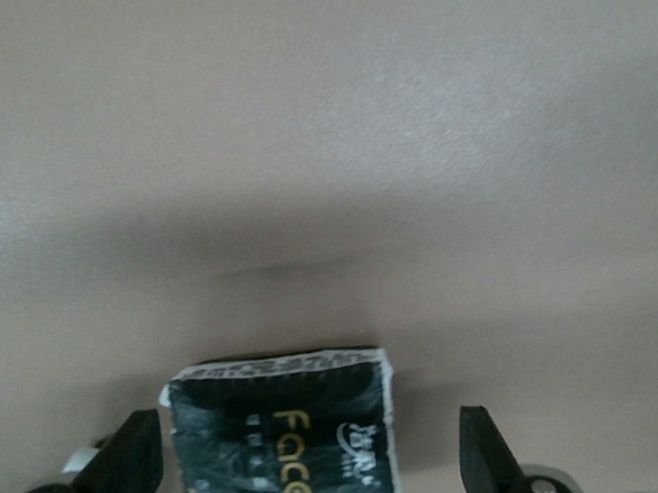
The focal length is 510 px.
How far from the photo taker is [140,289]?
0.190m

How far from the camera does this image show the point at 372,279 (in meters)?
0.186

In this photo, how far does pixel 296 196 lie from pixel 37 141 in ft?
0.314

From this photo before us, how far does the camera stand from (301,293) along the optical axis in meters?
0.188

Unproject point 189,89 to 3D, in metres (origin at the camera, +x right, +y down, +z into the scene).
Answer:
(-0.050, -0.056, 0.179)

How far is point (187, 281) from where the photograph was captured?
18.9cm

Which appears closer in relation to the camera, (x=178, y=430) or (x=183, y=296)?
(x=178, y=430)

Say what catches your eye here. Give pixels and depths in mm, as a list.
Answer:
- snack packet (284, 450): 161 mm

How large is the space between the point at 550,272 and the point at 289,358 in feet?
0.327

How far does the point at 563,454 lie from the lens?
0.633 feet

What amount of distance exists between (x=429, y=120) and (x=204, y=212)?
0.286 ft

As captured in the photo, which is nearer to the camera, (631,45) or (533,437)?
(631,45)

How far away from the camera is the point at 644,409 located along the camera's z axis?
7.45 inches

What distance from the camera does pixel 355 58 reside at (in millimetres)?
175

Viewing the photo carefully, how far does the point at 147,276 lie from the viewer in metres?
0.189

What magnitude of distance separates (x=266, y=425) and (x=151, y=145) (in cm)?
10.5

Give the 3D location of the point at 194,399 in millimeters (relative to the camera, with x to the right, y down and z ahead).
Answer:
(-43, 49, 165)
